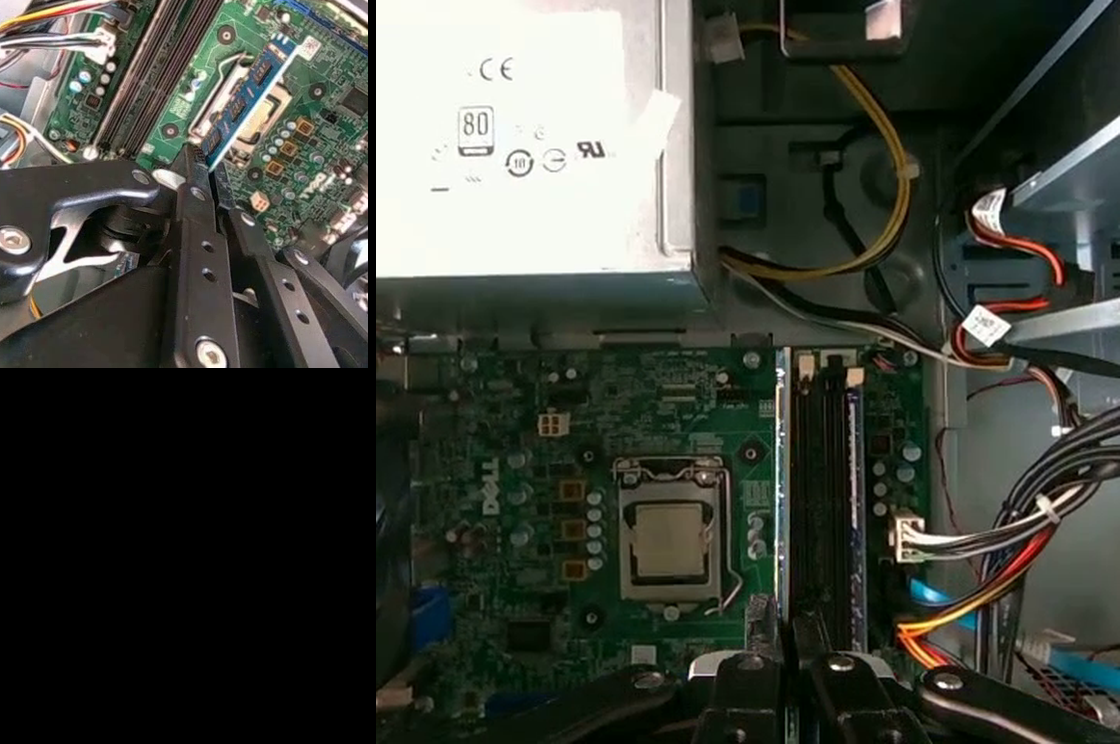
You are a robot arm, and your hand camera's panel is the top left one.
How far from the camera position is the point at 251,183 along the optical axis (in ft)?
1.00

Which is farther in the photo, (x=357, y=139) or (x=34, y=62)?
(x=357, y=139)

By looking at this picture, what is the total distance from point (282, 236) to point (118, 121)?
0.17 metres

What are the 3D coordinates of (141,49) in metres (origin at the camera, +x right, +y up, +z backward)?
(-0.027, 0.085, -0.244)

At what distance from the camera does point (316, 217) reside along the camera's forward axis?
323 mm

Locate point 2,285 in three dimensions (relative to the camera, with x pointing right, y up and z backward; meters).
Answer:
(-0.033, -0.019, -0.068)

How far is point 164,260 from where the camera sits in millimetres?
97

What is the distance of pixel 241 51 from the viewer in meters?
0.25

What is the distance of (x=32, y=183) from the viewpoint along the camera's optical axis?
0.09 m

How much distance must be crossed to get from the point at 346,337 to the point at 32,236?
0.271ft

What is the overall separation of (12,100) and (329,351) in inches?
10.62

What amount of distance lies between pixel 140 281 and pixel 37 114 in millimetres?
230

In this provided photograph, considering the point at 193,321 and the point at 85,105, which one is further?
the point at 85,105

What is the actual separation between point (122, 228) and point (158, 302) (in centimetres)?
3.7

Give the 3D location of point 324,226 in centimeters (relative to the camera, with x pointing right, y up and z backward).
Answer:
(11.9, -3.6, -32.7)

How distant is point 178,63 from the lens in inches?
9.92

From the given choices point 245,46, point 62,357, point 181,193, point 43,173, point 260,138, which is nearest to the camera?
point 62,357

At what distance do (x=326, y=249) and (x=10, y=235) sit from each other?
24.8cm

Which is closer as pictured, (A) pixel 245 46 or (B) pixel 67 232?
(B) pixel 67 232

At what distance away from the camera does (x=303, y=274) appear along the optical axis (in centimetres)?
11.3

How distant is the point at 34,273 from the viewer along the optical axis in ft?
0.23

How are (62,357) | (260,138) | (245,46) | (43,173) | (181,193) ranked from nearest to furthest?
(62,357)
(43,173)
(181,193)
(245,46)
(260,138)

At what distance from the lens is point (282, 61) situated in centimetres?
13.9
